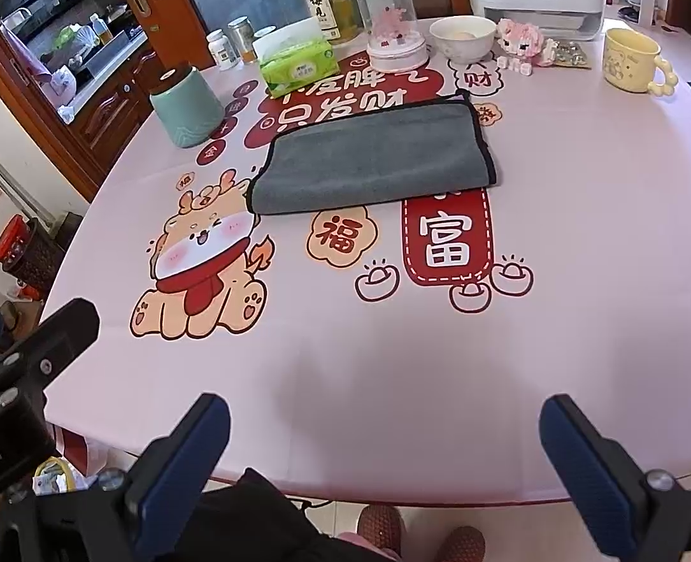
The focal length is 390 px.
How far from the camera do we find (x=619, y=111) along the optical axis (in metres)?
0.423

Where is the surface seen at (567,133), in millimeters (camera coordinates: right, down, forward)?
(286, -197, 425)

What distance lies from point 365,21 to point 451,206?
15.44 inches

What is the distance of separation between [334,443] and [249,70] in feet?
2.610

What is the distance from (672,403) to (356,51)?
767 millimetres

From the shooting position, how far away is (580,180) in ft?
1.255

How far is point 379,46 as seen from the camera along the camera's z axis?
1.902 feet

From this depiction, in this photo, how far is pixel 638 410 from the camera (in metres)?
0.247

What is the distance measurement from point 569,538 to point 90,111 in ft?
7.430

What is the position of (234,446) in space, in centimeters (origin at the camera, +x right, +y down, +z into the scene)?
(-10.9, 15.7, 34.0)

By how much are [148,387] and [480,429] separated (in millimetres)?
361

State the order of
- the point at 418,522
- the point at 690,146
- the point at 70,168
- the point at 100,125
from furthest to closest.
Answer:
the point at 100,125 > the point at 70,168 > the point at 418,522 > the point at 690,146

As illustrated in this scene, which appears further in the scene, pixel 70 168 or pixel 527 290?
pixel 70 168

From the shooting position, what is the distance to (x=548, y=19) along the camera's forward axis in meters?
0.524

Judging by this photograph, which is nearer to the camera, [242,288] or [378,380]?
[378,380]

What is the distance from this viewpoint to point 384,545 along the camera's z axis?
0.799 meters

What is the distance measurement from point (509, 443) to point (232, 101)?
2.453 ft

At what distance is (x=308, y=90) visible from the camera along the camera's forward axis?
635mm

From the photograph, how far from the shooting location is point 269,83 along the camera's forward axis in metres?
0.618

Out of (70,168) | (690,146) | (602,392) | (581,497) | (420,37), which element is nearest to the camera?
(581,497)

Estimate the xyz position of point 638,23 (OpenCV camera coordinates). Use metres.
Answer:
(2.181, -2.030, 1.852)

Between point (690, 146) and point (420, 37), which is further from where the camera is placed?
point (420, 37)

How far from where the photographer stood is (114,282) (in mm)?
519
